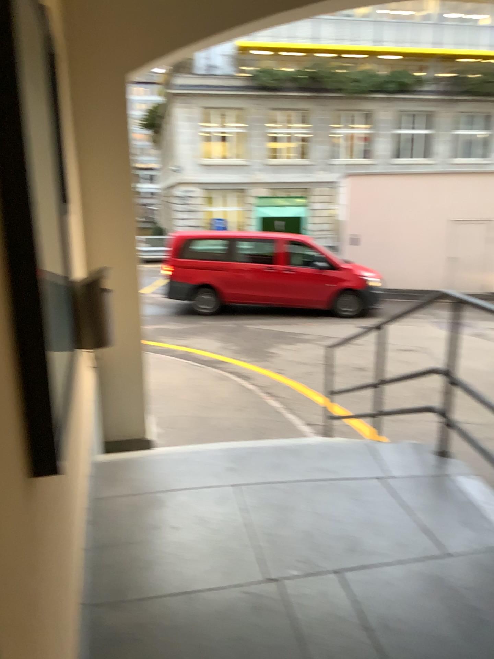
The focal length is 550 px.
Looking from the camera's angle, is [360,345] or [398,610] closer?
[398,610]

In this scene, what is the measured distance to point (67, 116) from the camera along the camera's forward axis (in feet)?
11.3

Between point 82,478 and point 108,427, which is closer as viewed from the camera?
point 82,478

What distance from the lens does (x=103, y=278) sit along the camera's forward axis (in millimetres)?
4641

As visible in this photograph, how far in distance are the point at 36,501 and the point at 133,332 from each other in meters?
3.90

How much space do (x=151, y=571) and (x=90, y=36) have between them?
3.91 m

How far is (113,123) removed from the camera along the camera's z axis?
14.4ft

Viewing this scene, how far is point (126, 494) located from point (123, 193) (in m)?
2.71

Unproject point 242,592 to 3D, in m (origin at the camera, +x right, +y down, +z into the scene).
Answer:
(-0.02, 1.01, 2.04)

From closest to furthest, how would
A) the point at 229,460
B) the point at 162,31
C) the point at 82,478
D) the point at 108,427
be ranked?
1. the point at 82,478
2. the point at 229,460
3. the point at 162,31
4. the point at 108,427

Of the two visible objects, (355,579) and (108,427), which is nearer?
(355,579)

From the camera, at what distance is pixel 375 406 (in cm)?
411

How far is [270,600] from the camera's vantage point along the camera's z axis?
199cm

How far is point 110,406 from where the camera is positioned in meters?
4.84

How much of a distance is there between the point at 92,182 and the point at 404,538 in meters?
3.52

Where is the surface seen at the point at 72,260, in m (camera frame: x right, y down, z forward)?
(-0.97, -0.35, 3.04)

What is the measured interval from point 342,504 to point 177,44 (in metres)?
3.65

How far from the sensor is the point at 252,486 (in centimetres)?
278

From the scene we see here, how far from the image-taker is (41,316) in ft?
3.53

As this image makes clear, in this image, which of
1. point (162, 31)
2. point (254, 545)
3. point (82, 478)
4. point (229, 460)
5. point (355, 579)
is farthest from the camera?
point (162, 31)

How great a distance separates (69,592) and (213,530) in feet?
3.29

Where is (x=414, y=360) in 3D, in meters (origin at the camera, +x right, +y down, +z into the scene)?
(1.12, 0.25, 3.64)

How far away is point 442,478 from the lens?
2824mm
